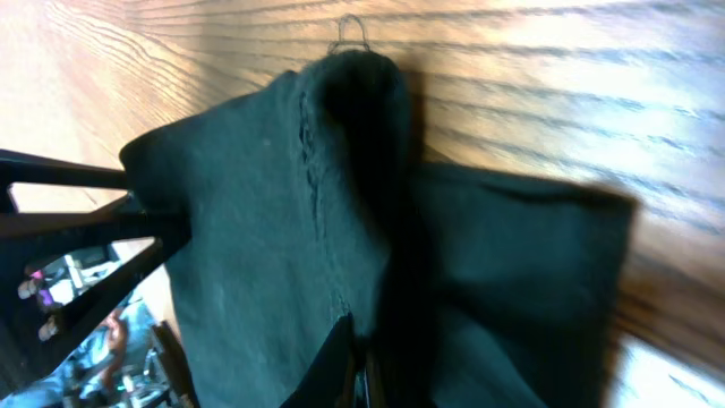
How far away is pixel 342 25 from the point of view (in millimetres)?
121

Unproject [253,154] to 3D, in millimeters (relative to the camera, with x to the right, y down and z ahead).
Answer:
(-40, -18, 138)

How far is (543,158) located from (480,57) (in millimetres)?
29

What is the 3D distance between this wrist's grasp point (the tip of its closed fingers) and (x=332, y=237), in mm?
27

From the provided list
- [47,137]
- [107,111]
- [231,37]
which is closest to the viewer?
[231,37]

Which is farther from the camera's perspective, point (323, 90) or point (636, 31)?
point (323, 90)

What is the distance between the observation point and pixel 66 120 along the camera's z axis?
67.9 cm

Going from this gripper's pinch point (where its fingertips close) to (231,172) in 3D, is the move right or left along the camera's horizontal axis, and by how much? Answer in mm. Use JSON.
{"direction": "left", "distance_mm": 51}

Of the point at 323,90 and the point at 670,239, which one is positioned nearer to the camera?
the point at 670,239

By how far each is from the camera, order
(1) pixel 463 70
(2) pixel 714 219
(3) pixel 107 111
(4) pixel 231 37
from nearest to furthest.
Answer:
1. (2) pixel 714 219
2. (1) pixel 463 70
3. (4) pixel 231 37
4. (3) pixel 107 111

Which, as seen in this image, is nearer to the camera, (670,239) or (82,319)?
(670,239)

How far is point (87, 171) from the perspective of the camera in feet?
0.584

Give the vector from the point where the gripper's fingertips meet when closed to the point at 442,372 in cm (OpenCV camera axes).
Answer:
(2.4, 1.4, 1.1)

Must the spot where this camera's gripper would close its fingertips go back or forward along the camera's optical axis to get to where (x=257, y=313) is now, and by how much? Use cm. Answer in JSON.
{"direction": "forward", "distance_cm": 6.1}

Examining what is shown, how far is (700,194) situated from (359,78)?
7.8 centimetres

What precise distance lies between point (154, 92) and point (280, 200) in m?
0.214

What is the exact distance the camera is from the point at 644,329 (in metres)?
0.079

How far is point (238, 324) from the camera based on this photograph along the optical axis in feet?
0.544

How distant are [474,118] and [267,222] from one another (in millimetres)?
84

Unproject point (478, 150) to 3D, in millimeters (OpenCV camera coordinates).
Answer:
(32, -14, 97)

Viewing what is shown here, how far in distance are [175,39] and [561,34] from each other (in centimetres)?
22.8

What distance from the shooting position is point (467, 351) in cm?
10.1

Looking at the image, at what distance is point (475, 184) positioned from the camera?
96mm

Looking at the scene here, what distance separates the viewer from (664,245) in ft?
0.238

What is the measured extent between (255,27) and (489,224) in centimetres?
13.1

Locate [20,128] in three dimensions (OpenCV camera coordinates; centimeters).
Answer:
(-59.6, -13.0, 64.2)

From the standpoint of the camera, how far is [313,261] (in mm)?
124
